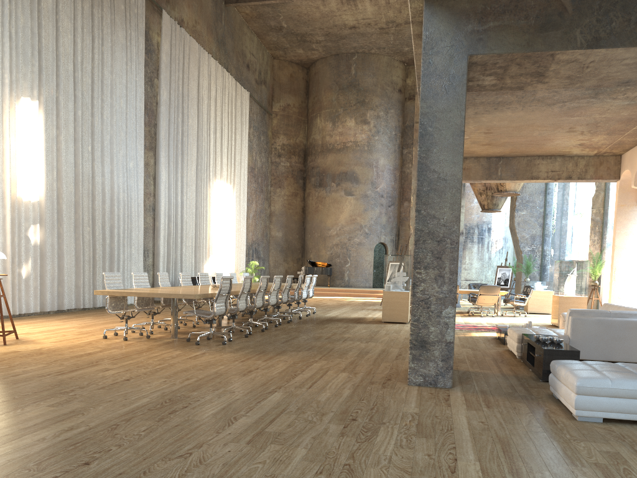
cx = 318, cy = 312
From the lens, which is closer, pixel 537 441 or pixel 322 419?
pixel 537 441

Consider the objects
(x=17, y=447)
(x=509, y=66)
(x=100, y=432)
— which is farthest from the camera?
(x=509, y=66)

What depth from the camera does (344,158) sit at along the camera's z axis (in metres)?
26.6

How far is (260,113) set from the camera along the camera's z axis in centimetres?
2570

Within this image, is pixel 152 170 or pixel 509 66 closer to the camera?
pixel 509 66

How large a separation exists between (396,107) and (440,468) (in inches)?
1041

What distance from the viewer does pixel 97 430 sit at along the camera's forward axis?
379 cm

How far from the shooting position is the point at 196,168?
62.0 ft

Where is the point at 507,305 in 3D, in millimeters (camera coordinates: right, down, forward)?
(7391, -300, 21332)

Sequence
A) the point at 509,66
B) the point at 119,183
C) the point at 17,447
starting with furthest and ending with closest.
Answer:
the point at 119,183 > the point at 509,66 > the point at 17,447

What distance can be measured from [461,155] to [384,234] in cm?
2208

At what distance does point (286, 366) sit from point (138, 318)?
624cm

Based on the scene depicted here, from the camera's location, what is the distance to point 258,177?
84.5ft

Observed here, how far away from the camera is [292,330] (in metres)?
10.3

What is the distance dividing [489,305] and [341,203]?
13.3 meters

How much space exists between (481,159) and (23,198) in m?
9.92

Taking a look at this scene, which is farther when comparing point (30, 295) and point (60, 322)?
point (30, 295)

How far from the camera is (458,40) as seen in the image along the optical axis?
5.29 meters

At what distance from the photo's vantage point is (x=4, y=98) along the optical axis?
10476 millimetres

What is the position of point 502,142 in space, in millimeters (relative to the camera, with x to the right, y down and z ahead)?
(3748, -3468, 11110)

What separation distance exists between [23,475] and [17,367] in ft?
11.3

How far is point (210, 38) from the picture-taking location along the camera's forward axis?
65.1ft

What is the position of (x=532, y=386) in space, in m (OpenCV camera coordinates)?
(2.25, 0.77, 5.76)
